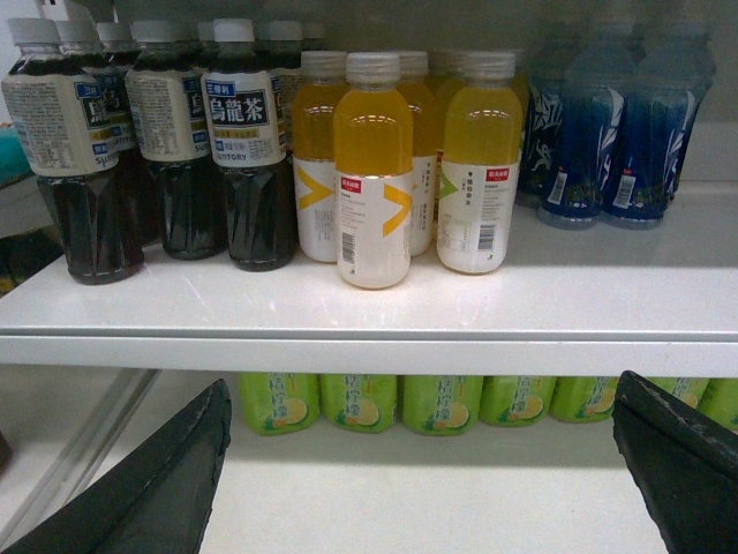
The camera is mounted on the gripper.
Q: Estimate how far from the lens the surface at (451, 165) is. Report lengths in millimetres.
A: 389
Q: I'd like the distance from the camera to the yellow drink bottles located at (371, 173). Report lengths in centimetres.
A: 35.0
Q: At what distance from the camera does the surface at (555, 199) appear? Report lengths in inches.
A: 20.7
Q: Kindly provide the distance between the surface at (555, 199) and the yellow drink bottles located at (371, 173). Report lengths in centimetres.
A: 27.2
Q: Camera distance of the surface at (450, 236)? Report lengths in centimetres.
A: 41.6
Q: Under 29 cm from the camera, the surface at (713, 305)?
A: No.
